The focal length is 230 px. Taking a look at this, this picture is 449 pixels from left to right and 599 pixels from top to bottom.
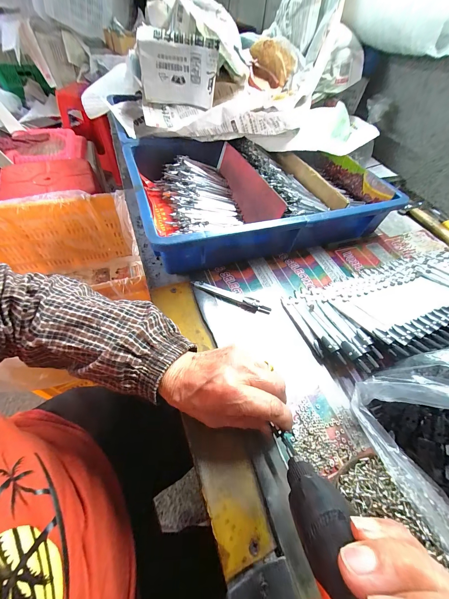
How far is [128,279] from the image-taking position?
0.49m

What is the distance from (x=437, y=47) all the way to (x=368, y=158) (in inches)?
7.16

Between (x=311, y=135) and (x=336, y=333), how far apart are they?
0.39 m

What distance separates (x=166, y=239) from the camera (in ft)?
0.92

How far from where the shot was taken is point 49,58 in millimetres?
1710

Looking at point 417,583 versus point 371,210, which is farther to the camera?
point 371,210

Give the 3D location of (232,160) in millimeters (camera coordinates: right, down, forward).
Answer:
(15, -268, 451)

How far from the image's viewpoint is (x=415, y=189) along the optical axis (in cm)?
53.5

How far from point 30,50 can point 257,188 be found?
2.57 metres

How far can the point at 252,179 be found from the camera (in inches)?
15.71

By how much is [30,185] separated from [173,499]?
1.07 m

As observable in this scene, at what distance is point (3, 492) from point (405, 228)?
2.201 ft

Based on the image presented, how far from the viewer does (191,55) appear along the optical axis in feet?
1.32

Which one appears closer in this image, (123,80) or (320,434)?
(320,434)

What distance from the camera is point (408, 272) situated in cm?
36.9

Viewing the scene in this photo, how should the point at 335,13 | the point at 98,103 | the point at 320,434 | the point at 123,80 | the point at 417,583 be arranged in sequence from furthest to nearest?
the point at 98,103
the point at 123,80
the point at 335,13
the point at 320,434
the point at 417,583

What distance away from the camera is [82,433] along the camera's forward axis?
0.33m

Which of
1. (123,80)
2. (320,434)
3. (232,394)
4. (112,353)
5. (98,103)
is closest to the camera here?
(232,394)

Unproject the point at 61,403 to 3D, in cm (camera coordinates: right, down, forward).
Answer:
(-24.9, 15.9, 35.9)

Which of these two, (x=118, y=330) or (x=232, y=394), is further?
(x=118, y=330)

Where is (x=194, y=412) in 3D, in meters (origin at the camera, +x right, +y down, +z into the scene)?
(-0.026, 0.097, 0.203)

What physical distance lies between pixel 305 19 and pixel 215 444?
0.74 meters

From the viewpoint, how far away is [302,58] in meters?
0.47
